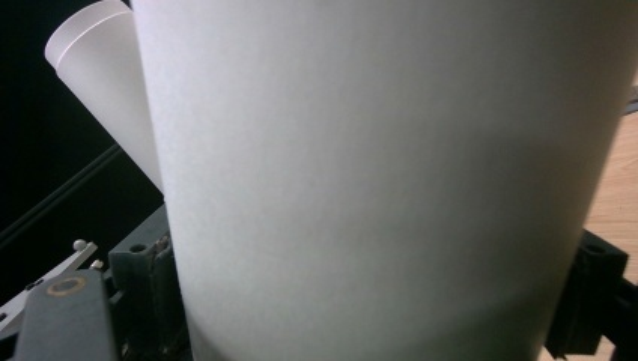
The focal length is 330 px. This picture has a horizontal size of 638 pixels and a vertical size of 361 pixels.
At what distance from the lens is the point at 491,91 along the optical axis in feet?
0.135

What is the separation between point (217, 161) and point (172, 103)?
12 mm

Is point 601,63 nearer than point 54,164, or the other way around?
point 601,63

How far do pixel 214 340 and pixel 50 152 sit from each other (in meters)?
1.343

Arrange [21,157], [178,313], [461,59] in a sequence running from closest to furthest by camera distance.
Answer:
[461,59], [178,313], [21,157]

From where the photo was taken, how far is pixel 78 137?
1126 millimetres

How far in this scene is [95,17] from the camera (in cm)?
19.0

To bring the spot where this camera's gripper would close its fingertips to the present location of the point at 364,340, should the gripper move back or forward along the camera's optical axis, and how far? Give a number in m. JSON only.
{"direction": "back", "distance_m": 0.057}

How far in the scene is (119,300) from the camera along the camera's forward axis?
6.4 cm

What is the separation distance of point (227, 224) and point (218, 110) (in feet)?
0.060

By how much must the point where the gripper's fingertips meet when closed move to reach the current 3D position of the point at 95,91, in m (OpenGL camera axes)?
(-0.142, 0.060, -0.081)

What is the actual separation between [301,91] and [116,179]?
135.3 cm

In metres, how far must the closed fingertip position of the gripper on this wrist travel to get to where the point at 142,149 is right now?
0.154

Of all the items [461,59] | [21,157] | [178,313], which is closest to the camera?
[461,59]

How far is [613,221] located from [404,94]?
30.4cm

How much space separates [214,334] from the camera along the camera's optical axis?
0.064m

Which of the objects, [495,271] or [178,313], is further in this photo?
[178,313]

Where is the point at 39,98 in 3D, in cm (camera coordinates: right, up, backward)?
(-91.1, 26.7, -106.2)

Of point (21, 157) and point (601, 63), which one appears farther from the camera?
point (21, 157)

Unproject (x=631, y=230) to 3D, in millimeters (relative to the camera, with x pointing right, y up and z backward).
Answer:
(228, -37, -237)

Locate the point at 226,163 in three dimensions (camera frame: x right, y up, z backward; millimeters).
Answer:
(-14, 3, -49)

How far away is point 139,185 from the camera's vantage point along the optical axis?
1.220 metres

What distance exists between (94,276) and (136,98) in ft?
0.531

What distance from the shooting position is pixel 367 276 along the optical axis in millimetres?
51

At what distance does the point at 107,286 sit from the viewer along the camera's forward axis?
0.067m

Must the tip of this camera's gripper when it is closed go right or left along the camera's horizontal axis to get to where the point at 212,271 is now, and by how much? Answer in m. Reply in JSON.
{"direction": "left", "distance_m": 0.028}

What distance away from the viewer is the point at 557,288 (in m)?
0.061
